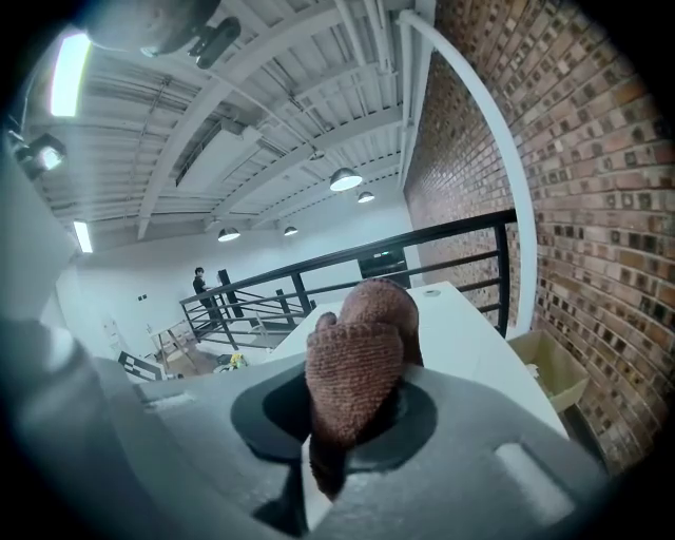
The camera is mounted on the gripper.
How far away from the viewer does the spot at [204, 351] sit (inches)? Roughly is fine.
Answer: 85in
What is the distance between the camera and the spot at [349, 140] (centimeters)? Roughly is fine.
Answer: 221cm
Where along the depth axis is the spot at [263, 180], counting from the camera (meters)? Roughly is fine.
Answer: 2.79m
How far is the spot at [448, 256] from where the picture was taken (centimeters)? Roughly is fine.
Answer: 226cm
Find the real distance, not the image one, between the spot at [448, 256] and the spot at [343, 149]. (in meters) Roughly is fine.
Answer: 2.95m
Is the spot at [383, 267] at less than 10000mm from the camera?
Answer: yes
